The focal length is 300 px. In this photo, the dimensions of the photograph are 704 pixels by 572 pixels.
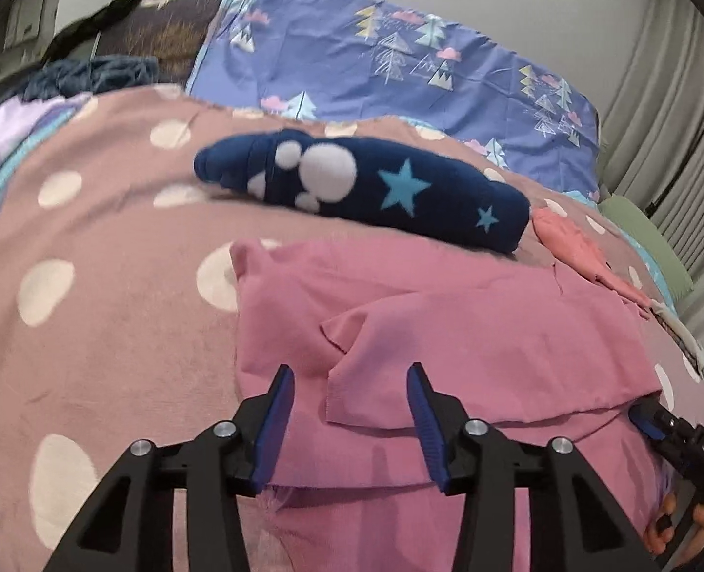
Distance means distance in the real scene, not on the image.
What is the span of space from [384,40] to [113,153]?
0.787 meters

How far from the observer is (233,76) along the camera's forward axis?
0.609m

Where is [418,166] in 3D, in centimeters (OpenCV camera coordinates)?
(7.0, -12.5, 29.2)

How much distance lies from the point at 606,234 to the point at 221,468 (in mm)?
926

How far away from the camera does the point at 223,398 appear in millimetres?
137

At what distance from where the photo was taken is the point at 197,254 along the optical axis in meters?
0.203

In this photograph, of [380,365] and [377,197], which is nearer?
[380,365]

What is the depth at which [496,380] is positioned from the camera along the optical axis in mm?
180

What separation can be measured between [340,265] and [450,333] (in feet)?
0.307

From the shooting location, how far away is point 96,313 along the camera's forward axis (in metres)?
0.149

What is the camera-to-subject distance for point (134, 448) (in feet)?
0.193

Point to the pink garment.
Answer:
(453, 320)

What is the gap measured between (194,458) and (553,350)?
10.29 inches

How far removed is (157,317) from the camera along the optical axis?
159 mm

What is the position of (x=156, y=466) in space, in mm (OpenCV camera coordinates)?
(-53, 48, 57)

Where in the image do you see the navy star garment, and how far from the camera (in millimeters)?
(381,187), 296 millimeters

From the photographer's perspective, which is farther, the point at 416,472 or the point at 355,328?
the point at 355,328

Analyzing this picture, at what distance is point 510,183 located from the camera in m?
0.537

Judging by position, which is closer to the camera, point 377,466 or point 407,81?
point 377,466
